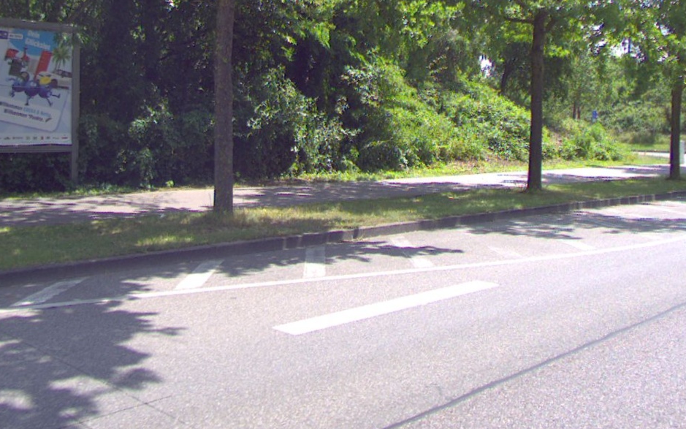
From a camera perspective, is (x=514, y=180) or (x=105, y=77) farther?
(x=514, y=180)

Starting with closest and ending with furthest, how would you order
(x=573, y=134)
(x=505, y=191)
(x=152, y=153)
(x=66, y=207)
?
(x=66, y=207) → (x=152, y=153) → (x=505, y=191) → (x=573, y=134)

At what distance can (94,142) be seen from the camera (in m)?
16.3

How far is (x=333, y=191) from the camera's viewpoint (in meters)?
16.6

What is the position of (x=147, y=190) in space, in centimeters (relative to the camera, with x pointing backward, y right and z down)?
(-1501, -413, -46)

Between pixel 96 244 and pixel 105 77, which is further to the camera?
pixel 105 77

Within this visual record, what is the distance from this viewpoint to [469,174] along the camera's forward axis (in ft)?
77.1

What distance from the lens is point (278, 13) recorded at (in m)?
18.4

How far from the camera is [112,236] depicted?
9068 millimetres

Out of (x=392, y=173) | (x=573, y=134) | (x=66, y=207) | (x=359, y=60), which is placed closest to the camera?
(x=66, y=207)

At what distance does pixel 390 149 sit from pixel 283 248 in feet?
47.2

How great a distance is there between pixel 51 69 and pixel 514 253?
1081 cm

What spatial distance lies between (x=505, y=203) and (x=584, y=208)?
199cm

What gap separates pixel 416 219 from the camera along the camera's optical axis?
1231 centimetres

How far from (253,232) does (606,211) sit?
8739 mm

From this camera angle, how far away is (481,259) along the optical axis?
30.3 feet

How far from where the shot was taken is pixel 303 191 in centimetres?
1648

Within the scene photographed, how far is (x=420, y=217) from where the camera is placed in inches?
489

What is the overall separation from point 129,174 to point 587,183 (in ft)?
43.0

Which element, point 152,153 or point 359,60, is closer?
point 152,153

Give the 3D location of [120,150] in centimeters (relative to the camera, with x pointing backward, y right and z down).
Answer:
(-1645, -520, -139)

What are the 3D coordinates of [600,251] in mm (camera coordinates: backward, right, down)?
(-10268, 3286, 430)

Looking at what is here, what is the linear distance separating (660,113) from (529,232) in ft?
267
